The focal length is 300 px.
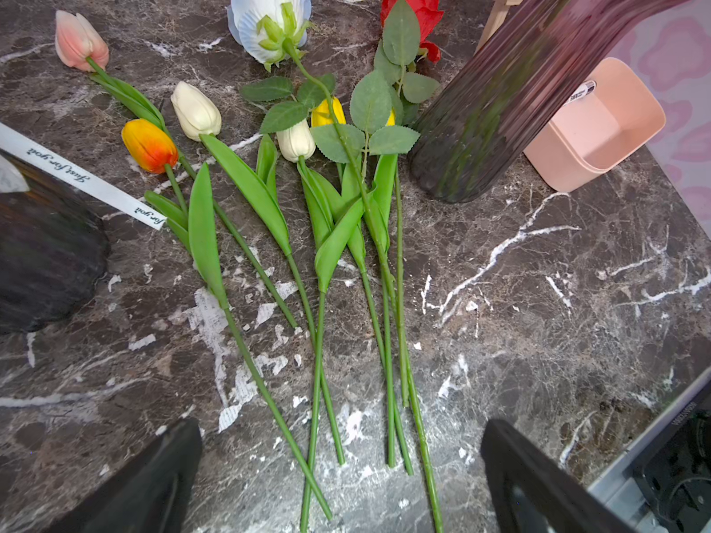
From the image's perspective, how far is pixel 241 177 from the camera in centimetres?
24.6

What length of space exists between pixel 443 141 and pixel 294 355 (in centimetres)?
22.4

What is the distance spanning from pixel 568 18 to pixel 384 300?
0.216 m

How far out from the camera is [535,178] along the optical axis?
0.385m

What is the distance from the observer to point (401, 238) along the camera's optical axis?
0.929ft

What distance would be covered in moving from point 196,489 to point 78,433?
8.8cm

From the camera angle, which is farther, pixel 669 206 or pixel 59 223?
pixel 669 206

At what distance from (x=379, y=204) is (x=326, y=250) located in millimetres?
74

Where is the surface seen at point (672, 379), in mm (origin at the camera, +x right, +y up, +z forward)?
(355, -120, 355)

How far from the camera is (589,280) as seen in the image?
1.190ft

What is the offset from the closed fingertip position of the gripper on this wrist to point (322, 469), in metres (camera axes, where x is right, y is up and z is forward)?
(-0.021, -0.098, 0.137)

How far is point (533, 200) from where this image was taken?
374 millimetres

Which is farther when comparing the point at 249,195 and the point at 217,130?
the point at 217,130

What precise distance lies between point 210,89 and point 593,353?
0.480 meters

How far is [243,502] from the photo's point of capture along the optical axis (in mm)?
212

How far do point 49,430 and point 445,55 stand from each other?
0.536m

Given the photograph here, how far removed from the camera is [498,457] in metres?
0.092

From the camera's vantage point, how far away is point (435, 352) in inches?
11.22

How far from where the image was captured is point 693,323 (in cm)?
38.9

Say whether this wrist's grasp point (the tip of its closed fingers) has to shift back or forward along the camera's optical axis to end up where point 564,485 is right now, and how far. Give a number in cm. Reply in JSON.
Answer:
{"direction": "back", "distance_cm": 2.4}

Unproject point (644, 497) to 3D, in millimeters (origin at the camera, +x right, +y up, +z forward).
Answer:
(278, -209, 304)

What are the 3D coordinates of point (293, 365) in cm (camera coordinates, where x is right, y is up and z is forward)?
(-5.2, -7.8, 24.7)

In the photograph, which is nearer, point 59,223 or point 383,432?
point 59,223

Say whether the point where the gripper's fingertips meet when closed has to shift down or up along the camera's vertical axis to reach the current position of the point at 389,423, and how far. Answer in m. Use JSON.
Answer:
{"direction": "down", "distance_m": 0.071}

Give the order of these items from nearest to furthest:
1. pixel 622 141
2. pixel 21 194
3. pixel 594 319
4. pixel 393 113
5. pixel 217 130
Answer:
pixel 21 194 < pixel 217 130 < pixel 393 113 < pixel 594 319 < pixel 622 141

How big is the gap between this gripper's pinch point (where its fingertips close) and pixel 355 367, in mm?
168

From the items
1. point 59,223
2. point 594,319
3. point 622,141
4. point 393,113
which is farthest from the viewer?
point 622,141
